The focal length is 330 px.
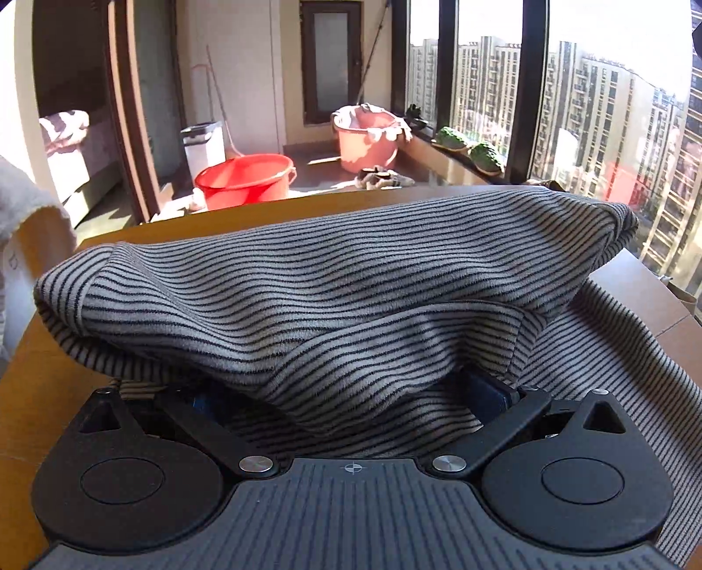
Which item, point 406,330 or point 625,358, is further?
point 625,358

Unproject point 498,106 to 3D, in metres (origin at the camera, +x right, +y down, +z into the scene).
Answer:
(0.643, -0.807, 1.181)

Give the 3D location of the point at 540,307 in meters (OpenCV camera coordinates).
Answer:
(0.077, 0.007, 0.119)

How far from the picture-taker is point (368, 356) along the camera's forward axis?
10.4cm

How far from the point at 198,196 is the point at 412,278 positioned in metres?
1.671

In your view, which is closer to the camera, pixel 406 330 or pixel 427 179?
pixel 406 330

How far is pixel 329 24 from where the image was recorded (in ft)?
5.494

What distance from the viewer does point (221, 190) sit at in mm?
872

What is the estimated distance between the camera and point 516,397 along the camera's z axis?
3.61 inches

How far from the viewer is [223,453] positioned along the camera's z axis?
6.4 centimetres

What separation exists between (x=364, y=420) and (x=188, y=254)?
0.298 feet

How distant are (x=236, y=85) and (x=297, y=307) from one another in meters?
2.264

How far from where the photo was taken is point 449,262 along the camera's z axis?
126mm

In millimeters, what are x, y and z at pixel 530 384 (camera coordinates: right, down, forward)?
(81, 43, 130)

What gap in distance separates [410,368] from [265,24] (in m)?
2.343

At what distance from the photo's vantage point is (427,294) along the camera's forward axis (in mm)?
119

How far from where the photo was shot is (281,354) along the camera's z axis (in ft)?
0.315

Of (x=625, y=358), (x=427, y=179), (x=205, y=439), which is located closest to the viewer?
(x=205, y=439)

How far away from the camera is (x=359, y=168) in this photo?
5.859 ft

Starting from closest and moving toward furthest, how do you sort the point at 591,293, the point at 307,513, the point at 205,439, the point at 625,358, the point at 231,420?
the point at 307,513, the point at 205,439, the point at 231,420, the point at 625,358, the point at 591,293

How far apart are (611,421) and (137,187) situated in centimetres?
162.9

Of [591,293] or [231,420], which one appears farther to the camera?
[591,293]

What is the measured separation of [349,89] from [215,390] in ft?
7.880
